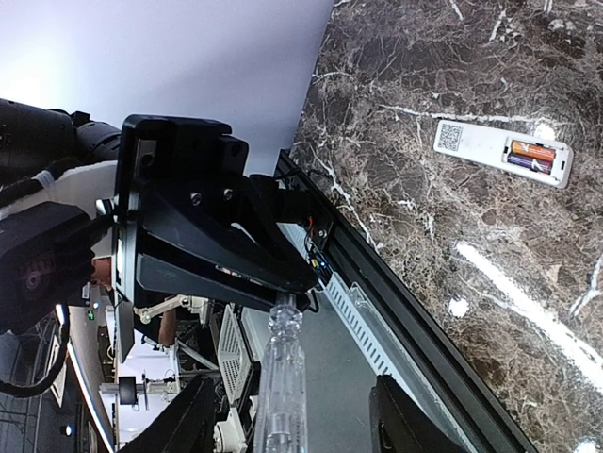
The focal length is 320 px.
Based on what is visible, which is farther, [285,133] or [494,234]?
[285,133]

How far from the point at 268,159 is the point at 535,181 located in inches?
23.53

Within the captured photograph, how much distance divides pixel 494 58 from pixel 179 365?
388.1cm

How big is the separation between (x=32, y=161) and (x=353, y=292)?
420 millimetres

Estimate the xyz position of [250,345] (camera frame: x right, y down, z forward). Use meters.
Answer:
(-0.122, 0.341, 0.885)

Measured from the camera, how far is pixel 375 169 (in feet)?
1.436

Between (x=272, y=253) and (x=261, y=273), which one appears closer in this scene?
(x=261, y=273)

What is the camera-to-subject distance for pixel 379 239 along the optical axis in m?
0.425

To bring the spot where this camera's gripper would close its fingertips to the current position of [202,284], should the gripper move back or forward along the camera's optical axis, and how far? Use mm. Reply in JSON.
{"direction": "forward", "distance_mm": 40}

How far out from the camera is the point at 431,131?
1.122 feet

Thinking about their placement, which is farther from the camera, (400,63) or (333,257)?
(333,257)

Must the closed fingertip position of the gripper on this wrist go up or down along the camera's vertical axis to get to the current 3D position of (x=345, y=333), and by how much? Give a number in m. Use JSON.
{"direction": "down", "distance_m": 0.111}

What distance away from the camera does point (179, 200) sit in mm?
131

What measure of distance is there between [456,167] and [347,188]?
21.1 cm

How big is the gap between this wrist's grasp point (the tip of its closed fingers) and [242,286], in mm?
51

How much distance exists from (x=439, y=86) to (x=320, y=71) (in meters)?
0.329

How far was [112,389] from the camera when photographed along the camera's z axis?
291.1 centimetres

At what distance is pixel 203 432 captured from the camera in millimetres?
78

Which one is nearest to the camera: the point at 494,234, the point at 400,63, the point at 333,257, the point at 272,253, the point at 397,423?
the point at 397,423

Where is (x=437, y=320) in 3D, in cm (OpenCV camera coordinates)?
(15.9, 10.2, 32.1)

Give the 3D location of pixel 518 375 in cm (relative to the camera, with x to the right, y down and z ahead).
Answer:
(20.4, 13.3, 22.1)

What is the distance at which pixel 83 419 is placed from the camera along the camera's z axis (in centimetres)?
381.9

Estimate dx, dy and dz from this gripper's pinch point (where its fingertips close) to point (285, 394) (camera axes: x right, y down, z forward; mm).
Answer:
(-2, -5, -10)

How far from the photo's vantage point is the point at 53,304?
99mm

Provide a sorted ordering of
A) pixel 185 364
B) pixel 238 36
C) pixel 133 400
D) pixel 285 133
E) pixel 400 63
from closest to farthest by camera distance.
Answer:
pixel 400 63
pixel 238 36
pixel 285 133
pixel 133 400
pixel 185 364

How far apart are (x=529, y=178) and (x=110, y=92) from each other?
2.314 feet

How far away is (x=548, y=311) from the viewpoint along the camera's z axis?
0.674 feet
